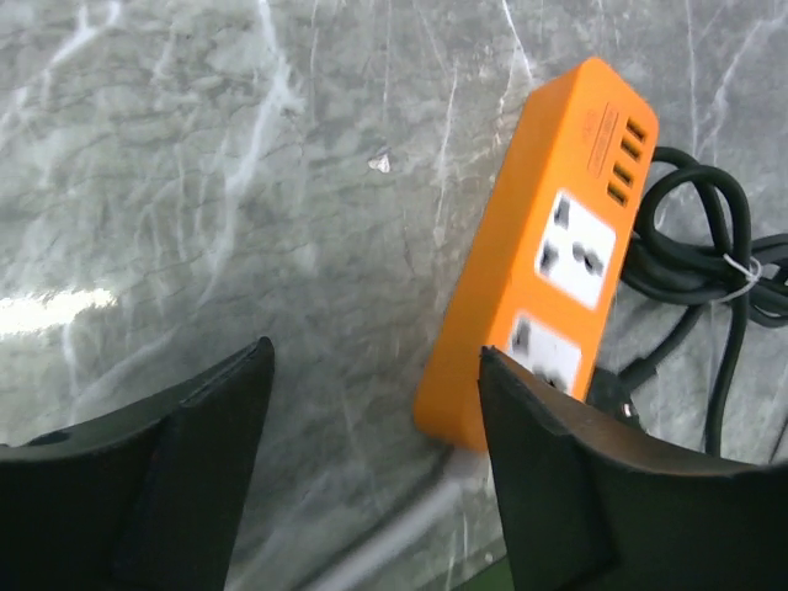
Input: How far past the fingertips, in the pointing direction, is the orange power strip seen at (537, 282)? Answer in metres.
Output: 0.029 metres
